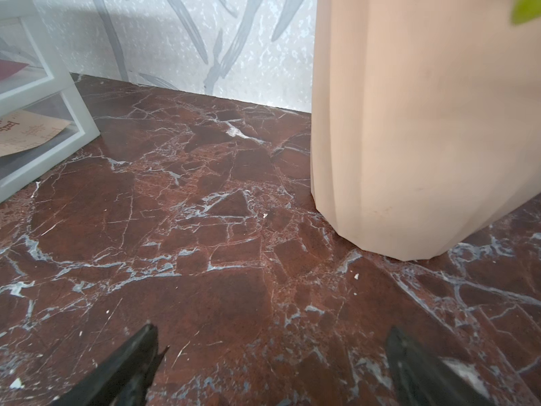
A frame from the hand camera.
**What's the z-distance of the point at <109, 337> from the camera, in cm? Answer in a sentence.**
Measured from the camera, the point at <109, 337> is 16.2 cm away.

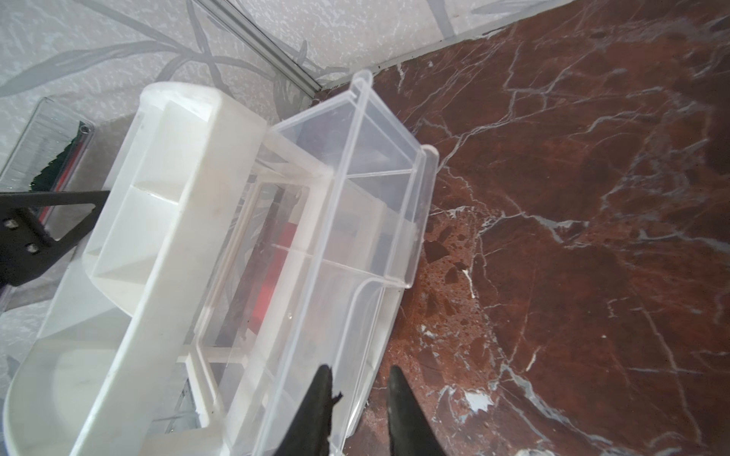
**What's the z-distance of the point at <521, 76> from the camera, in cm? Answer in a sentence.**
Measured from the camera, the point at <521, 76> is 27.3 cm away.

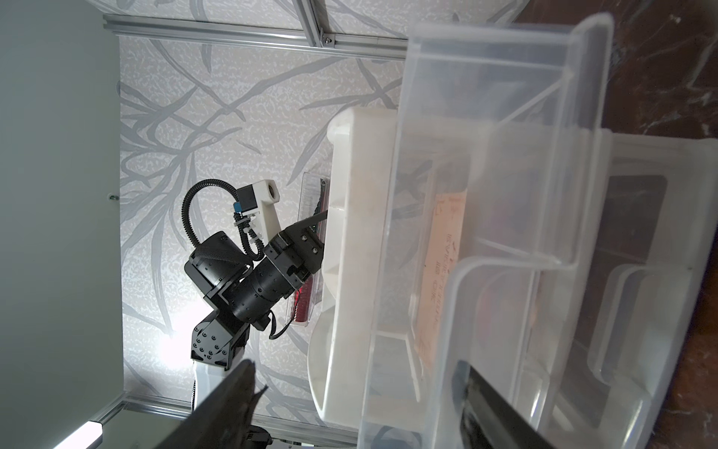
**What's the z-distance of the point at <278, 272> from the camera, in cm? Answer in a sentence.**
Measured from the camera, the point at <278, 272> is 33.3 cm away.

